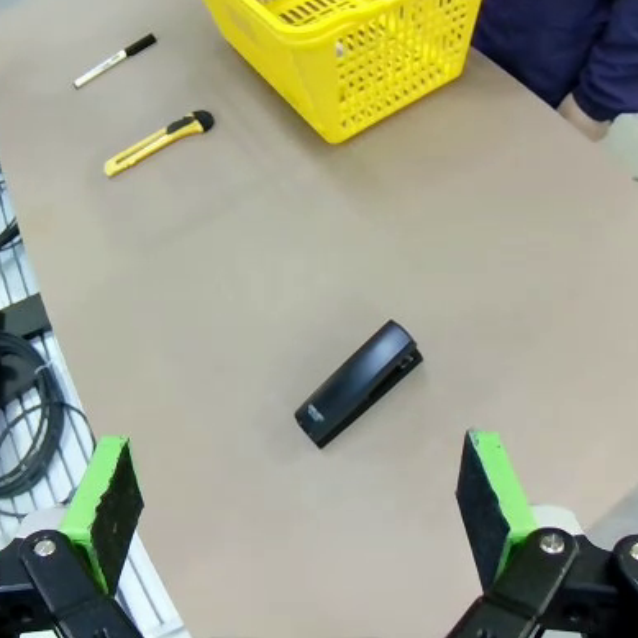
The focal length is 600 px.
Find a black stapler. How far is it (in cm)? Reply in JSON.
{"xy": [391, 355], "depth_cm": 45.9}
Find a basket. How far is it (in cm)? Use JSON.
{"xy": [358, 35], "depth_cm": 51.0}
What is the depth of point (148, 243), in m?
0.63
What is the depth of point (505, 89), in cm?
65.0
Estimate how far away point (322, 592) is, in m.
0.42
